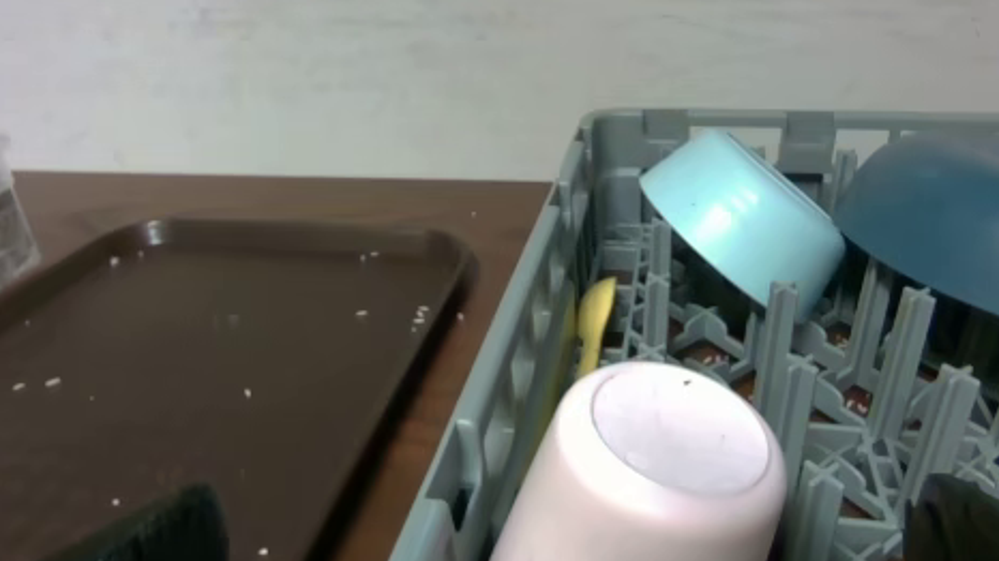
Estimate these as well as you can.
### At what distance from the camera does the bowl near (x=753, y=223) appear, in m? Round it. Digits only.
0.33

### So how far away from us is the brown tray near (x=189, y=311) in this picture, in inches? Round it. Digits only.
18

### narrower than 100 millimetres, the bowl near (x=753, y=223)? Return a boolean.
true

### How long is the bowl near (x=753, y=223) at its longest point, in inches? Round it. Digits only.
4

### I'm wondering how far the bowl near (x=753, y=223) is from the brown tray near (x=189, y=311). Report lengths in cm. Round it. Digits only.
36

